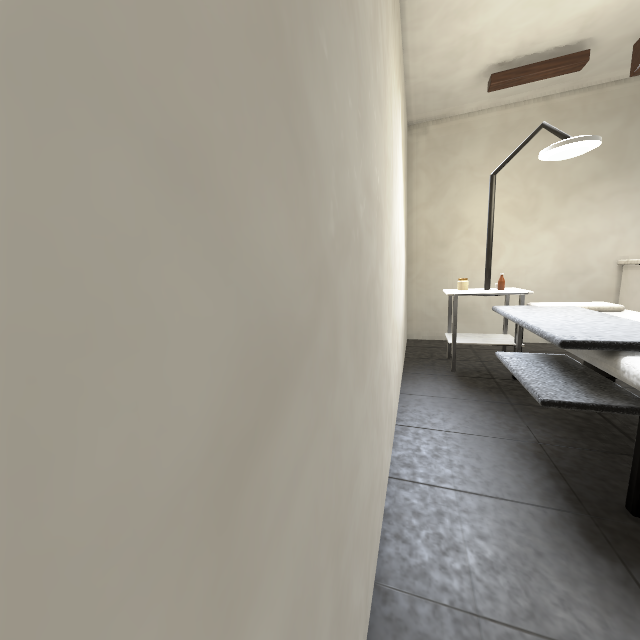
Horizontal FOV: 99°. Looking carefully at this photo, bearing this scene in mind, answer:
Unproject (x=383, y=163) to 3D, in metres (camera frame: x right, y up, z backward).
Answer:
(0.278, 0.685, -1.196)

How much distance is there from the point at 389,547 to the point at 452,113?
188.42 inches

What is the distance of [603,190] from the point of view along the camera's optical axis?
133.65 inches

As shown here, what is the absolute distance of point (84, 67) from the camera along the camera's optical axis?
121 mm

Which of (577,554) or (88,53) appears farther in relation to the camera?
(577,554)

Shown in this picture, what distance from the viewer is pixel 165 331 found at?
162 millimetres

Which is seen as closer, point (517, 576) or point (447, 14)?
point (517, 576)

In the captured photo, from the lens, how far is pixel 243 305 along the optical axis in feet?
0.77

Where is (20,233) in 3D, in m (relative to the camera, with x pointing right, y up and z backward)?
(-0.112, 0.032, -0.102)

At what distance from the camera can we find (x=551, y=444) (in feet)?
5.66

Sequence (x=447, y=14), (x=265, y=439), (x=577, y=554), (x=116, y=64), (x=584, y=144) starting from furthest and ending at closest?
(x=447, y=14), (x=584, y=144), (x=577, y=554), (x=265, y=439), (x=116, y=64)

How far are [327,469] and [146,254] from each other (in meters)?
0.44

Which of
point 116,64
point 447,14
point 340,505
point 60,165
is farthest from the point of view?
point 447,14

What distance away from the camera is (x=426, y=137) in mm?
3911

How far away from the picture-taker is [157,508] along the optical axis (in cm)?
15.7

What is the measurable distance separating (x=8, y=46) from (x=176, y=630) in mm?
302

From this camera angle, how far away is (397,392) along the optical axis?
2237 millimetres

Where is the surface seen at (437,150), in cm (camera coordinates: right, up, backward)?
(167.5, 241.6, -389.4)

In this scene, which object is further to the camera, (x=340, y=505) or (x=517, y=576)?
(x=517, y=576)

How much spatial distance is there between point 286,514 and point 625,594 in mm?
1444

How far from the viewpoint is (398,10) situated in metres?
2.02

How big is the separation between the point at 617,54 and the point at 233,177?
479.1 centimetres

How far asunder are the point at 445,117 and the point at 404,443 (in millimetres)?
4304
